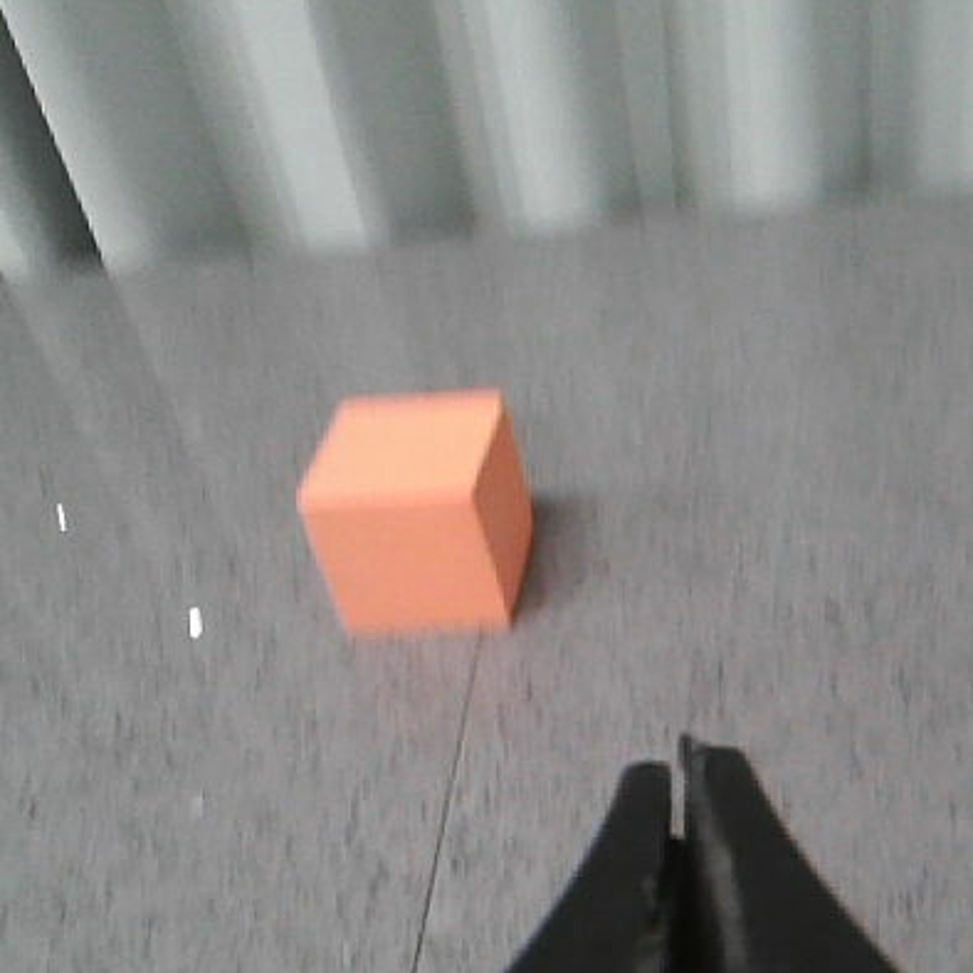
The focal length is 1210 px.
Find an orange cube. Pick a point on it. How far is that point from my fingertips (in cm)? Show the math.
Where the fingertips would meet: pixel (695, 848), depth ~ 11.7 cm
Orange cube: pixel (416, 512), depth ~ 39.9 cm
Ahead = object depth - fingertip depth = 39.9 - 11.7 = 28.2 cm
Right of the fingertips ~ -8.4 cm
Down from the fingertips ~ -3.3 cm
Straight-line distance = sqrt(ahead**2 + right**2 + down**2) = sqrt(28.2**2 + (-8.4)**2 + (-3.3)**2) = 29.6 cm
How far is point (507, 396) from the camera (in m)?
0.552
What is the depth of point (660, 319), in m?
0.596
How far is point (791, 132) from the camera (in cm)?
67.4
